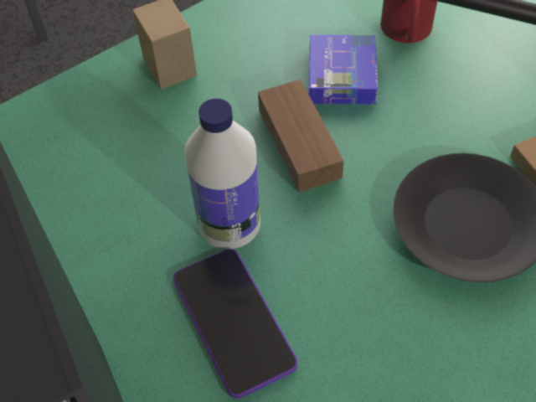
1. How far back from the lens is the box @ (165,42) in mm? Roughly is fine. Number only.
907
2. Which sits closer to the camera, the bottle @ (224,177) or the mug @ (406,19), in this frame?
bottle
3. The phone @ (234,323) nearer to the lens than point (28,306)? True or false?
false
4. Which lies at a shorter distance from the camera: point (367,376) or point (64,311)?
point (64,311)
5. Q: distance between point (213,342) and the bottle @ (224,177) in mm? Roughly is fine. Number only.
162
